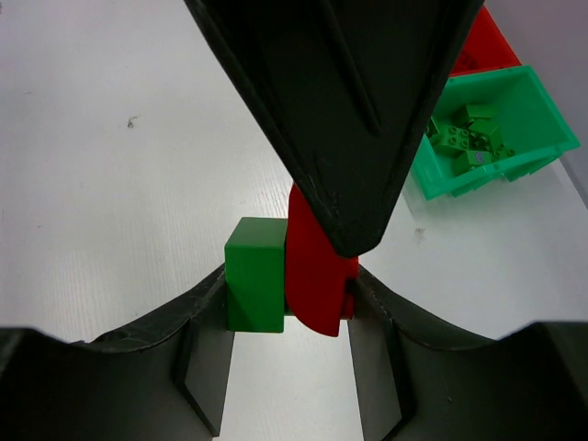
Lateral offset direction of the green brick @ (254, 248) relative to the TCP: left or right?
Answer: left
